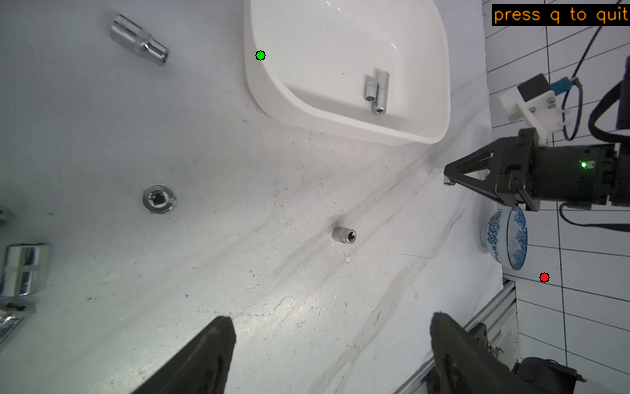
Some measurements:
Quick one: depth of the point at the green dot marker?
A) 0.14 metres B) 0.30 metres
A
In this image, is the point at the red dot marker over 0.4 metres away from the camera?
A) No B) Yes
B
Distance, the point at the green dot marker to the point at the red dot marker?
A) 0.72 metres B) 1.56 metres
A
